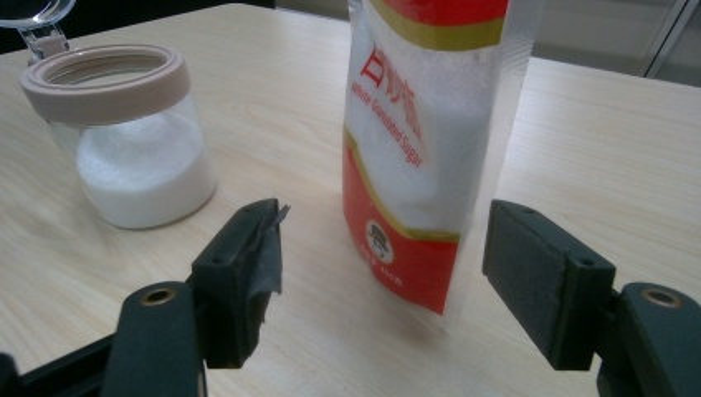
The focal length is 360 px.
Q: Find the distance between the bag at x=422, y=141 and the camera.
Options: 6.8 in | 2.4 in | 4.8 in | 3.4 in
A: 4.8 in
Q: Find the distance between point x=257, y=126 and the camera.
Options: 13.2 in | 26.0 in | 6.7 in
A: 13.2 in
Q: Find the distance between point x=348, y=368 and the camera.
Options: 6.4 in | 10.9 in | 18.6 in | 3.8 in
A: 6.4 in
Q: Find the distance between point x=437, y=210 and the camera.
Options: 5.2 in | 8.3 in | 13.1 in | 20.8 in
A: 5.2 in
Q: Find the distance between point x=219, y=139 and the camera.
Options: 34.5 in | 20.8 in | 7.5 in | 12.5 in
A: 12.5 in
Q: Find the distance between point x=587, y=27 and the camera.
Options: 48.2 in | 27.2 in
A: 48.2 in
